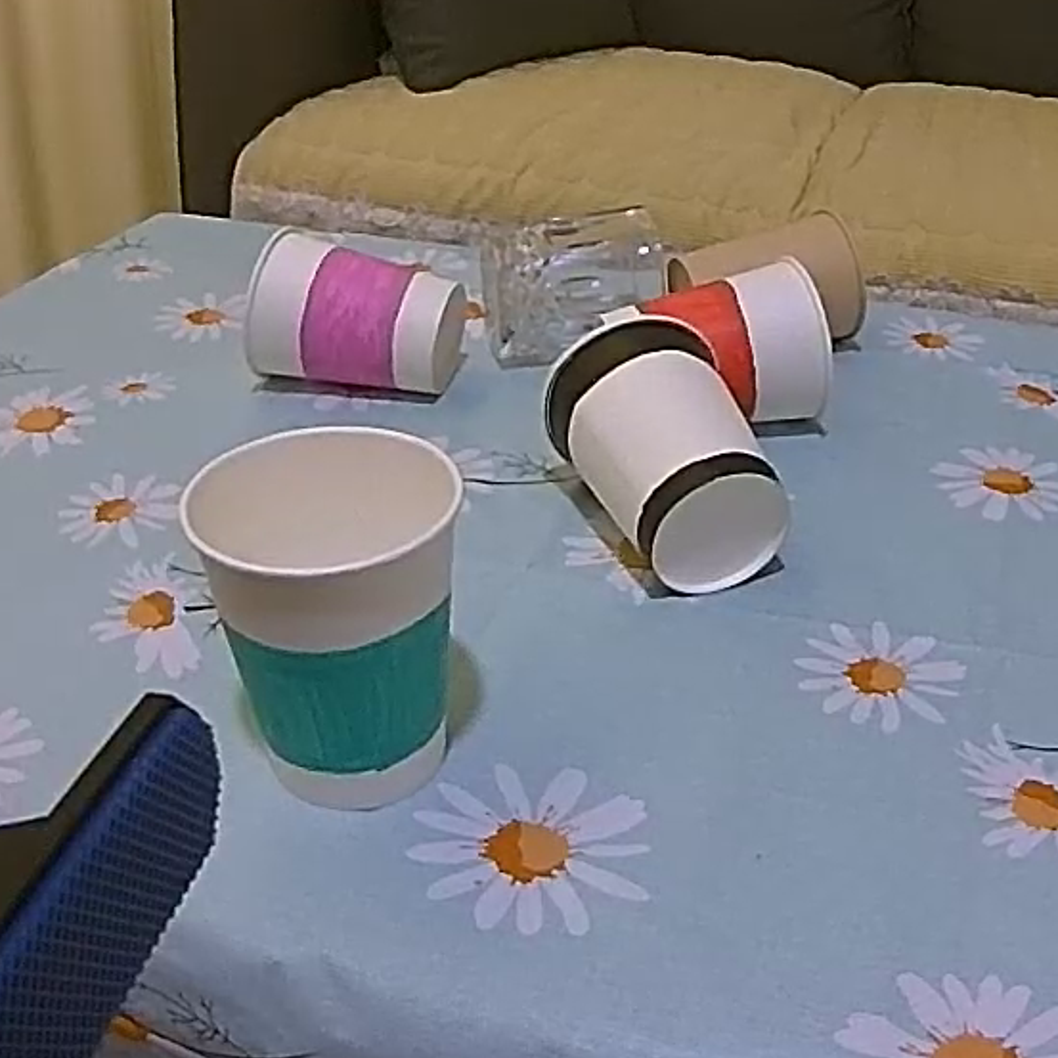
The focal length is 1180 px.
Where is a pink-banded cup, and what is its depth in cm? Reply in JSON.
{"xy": [358, 308], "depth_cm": 51.6}
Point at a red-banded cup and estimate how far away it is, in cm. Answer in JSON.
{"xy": [750, 328], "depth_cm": 49.6}
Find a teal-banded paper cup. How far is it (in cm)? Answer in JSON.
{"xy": [333, 615], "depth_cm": 27.2}
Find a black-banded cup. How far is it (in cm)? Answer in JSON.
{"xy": [674, 467], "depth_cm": 39.7}
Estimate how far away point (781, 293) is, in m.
0.503
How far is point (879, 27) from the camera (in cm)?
138.9
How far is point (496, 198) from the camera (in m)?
1.024
